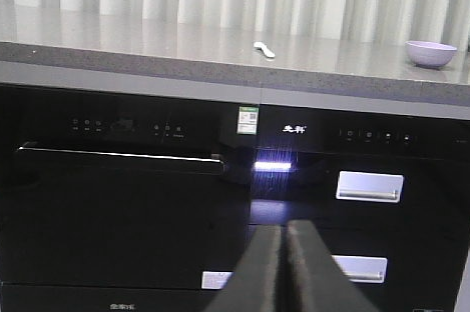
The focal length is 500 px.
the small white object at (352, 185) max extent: 15.8cm.
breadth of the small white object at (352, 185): 7.0cm.
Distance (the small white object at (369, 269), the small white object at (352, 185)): 24.9cm.
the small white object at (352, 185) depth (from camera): 121.4cm.
